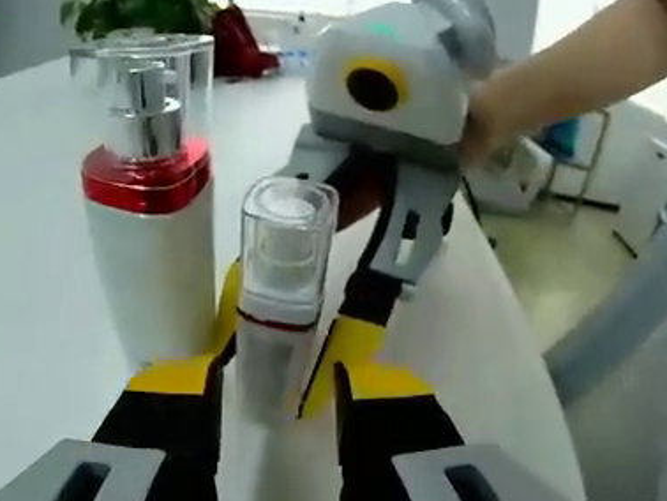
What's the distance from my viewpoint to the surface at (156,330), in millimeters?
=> 128
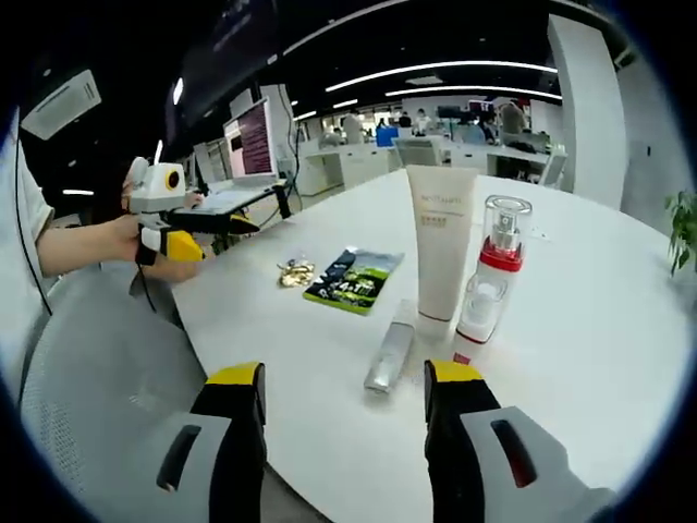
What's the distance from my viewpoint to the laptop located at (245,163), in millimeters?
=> 667
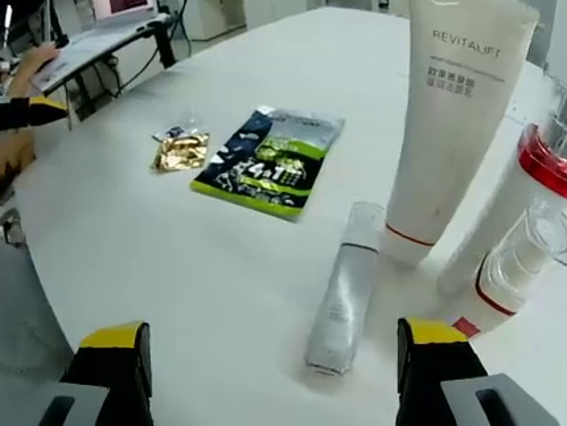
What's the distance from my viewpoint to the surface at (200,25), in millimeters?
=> 2898
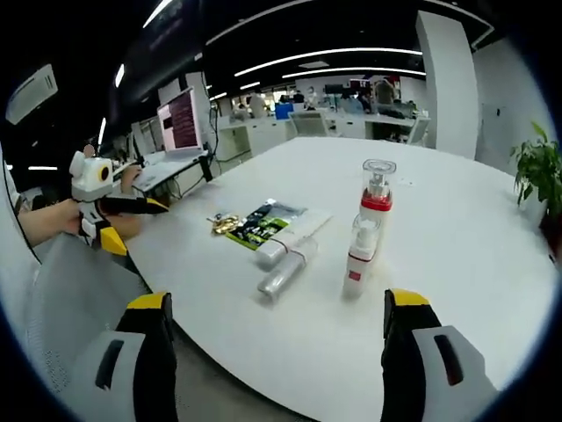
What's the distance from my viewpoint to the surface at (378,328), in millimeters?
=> 176
